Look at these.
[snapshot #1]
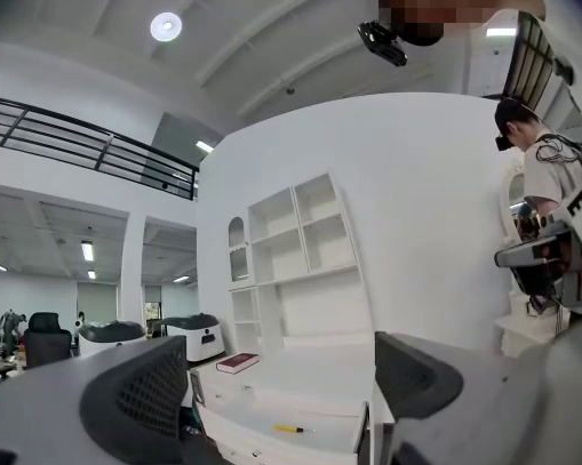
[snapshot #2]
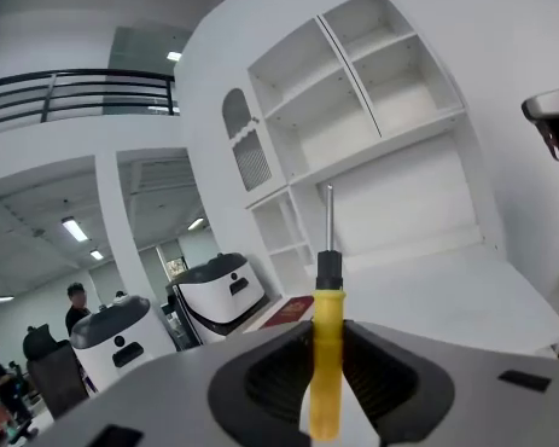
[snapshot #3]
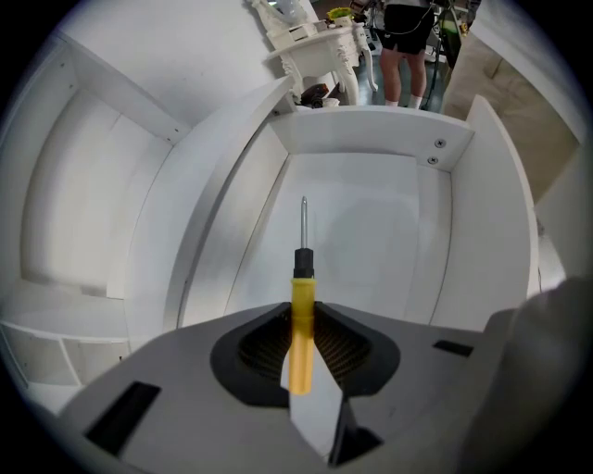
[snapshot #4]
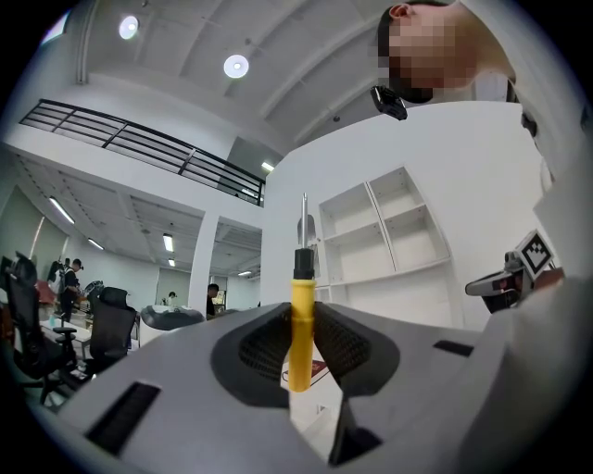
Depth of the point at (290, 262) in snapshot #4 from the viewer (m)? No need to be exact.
1.6

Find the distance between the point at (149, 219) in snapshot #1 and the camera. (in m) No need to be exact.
1.9

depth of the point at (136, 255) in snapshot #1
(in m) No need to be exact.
1.6

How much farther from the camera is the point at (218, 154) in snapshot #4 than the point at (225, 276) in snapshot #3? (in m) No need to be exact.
2.4

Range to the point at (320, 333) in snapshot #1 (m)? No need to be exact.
1.1

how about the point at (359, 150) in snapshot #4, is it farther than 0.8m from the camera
yes

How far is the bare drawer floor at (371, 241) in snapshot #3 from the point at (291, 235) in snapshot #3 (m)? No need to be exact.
0.1

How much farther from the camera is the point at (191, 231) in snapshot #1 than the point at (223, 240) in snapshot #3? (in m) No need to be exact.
2.3

